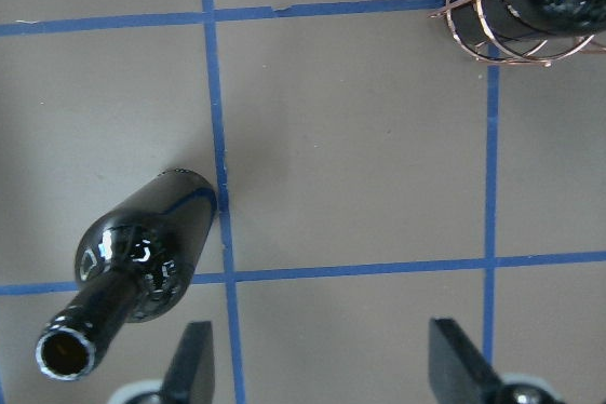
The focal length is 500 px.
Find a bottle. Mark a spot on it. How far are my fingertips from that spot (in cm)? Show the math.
Where the fingertips would meet: at (319, 342), depth ≈ 16.0 cm
Bottle: at (136, 255), depth ≈ 28.7 cm
Ahead = object depth − fingertip depth = 28.7 − 16.0 = 12.7 cm
Right of the fingertips ≈ -9.7 cm
Down from the fingertips ≈ -0.2 cm
Distance = √(ahead² + right² + down²) = √(12.7² + (-9.7)² + (-0.2)²) = 16.0 cm
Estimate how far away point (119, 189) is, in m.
0.456
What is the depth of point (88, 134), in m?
0.446
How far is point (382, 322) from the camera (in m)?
0.481
